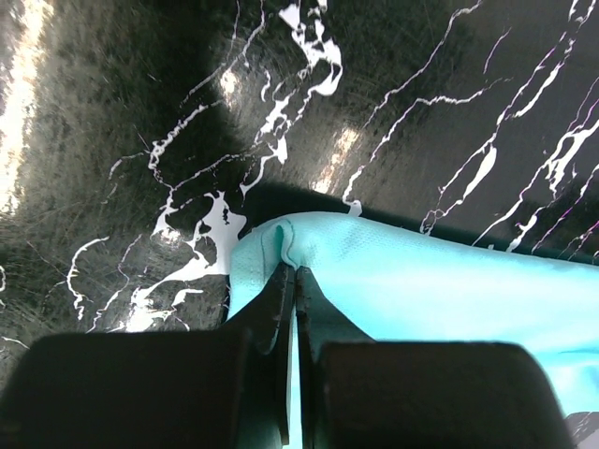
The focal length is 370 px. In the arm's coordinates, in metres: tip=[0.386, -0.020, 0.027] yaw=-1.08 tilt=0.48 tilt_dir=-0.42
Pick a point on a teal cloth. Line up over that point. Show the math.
Teal cloth: at (408, 285)
Going straight down, the gripper lands at: (284, 255)
Offset right in the image ≈ 0.069 m
Offset up in the image ≈ -0.036 m
Image right, in the arm's axes = (cos(yaw), sin(yaw)) = (cos(-1.08), sin(-1.08)) = (0.471, -0.882)
Image up, in the arm's axes = (-sin(yaw), cos(yaw)) = (0.882, 0.471)
Move = offset right × image right + offset up × image up = 0.069 × (0.471, -0.882) + (-0.036) × (0.882, 0.471) = (0.001, -0.078) m
Goal = tip + move = (0.386, -0.020) + (0.001, -0.078) = (0.387, -0.098) m
Distance to move = √(0.001² + (-0.078)²) = 0.078 m
Lined up already (within 0.02 m)? 0.078 ≥ 0.02, so no
